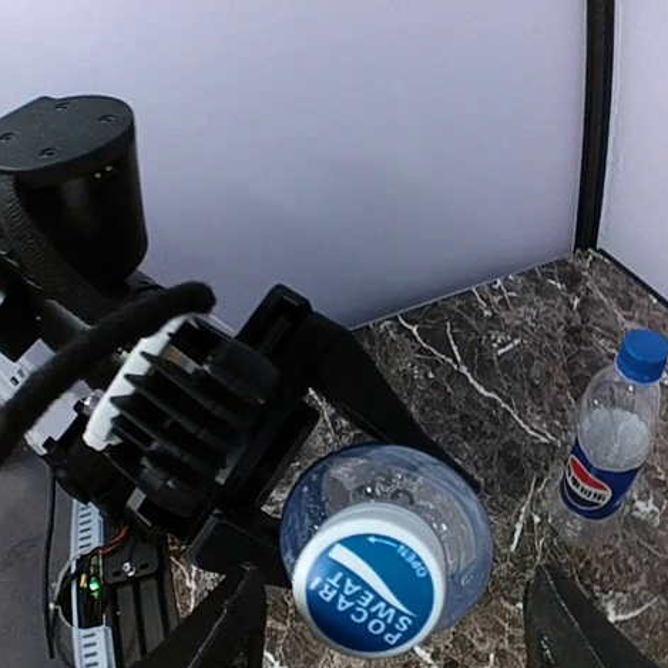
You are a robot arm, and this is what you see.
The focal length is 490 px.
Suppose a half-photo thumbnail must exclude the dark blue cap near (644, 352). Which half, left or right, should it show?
left
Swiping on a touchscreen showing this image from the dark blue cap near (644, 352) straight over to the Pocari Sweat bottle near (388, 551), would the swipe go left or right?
left
